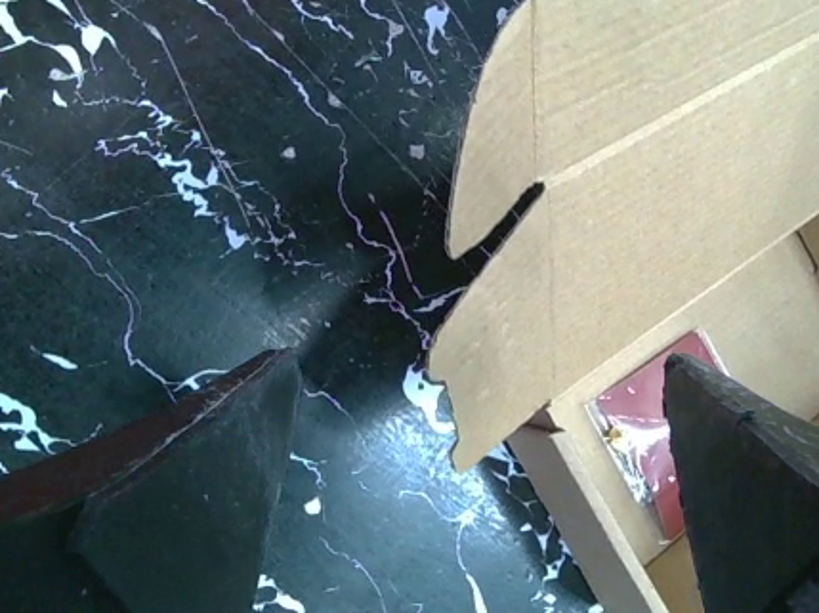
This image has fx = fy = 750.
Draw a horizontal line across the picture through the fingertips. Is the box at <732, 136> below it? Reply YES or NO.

NO

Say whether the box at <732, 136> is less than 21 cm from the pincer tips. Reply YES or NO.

YES

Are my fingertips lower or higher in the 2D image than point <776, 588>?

higher

